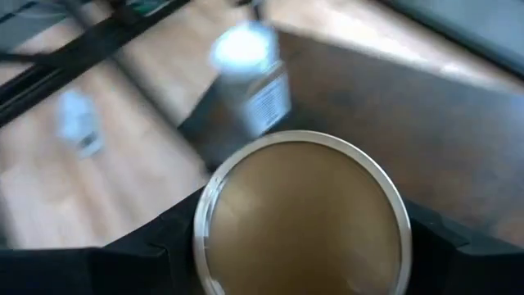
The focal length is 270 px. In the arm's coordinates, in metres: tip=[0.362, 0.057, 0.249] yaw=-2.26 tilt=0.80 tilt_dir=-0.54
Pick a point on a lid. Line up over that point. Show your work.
Lid: pixel (303, 232)
Going straight down, the gripper lands at: (293, 194)
Offset right in the image ≈ 0.004 m
Offset up in the image ≈ -0.019 m
Image right, in the arm's axes = (cos(yaw), sin(yaw)) = (cos(-2.26), sin(-2.26)) = (-0.636, -0.772)
Image up, in the arm's axes = (-sin(yaw), cos(yaw)) = (0.772, -0.636)
Move = offset right × image right + offset up × image up = 0.004 × (-0.636, -0.772) + (-0.019) × (0.772, -0.636) = (-0.017, 0.009) m
New position = tip + move = (0.362, 0.057) + (-0.017, 0.009) = (0.345, 0.066) m
Distance to move = √((-0.017)² + 0.009²) = 0.019 m
Lined up before moving (within 0.02 m)? 0.019 < 0.02, so yes
